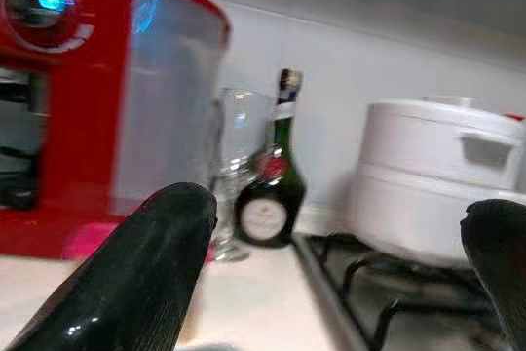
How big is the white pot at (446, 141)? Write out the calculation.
Actual size ≈ 17.5 cm
Opposite edges: (366, 127), (521, 155)
Apparent size = √((521 − 366)² + (155 − 127)²) = 158 px
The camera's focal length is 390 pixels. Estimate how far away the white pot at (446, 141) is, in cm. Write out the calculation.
Distance from the camera = focal length × actual size ÷ apparent size = 390 × 17.5 ÷ 158 = 43.2 cm
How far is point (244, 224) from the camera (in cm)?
51.9
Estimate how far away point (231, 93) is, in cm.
47.6
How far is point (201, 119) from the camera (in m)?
0.43
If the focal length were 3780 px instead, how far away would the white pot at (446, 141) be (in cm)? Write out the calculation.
Distance from the camera = focal length × actual size ÷ apparent size = 3780 × 17.5 ÷ 158 = 418.7 cm
